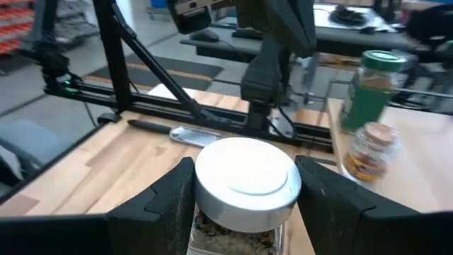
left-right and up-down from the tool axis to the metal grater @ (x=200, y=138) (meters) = left by 0.068, down by 0.157
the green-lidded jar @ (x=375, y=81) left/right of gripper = right
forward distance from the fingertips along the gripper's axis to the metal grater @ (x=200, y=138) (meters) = 0.400
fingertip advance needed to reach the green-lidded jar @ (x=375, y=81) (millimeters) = 180
